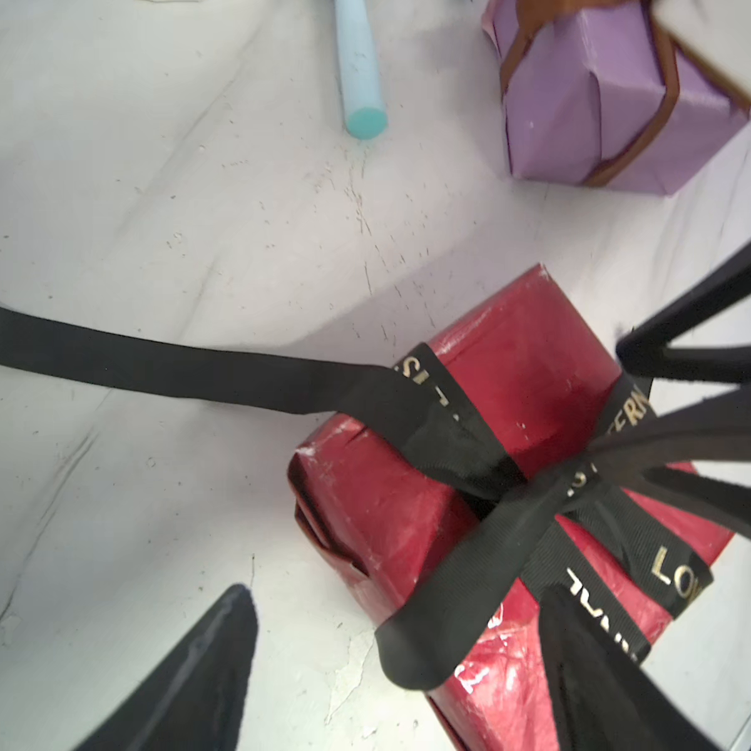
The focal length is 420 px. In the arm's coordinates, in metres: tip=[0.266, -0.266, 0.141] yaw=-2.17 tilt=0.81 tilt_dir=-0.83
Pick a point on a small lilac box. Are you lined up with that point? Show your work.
Small lilac box: pixel (594, 116)
Going straight down, the gripper lands at: (370, 579)
Gap right in the image ≈ 0.128 m
Gap up in the image ≈ 0.226 m
Image right, in the arm's axes = (cos(yaw), sin(yaw)) = (cos(-2.17), sin(-2.17)) = (-0.564, -0.826)
Image up, in the arm's axes = (-sin(yaw), cos(yaw)) = (0.826, -0.564)
Move = gap right * image right + gap up * image up = 0.128 * (-0.564, -0.826) + 0.226 * (0.826, -0.564) = (0.114, -0.233) m
New position = tip + move = (0.266, -0.266) + (0.114, -0.233) = (0.380, -0.499) m
Distance to move = sqrt(0.114^2 + (-0.233)^2) = 0.259 m
Lined up (within 0.02 m)? 0.259 >= 0.02, so no
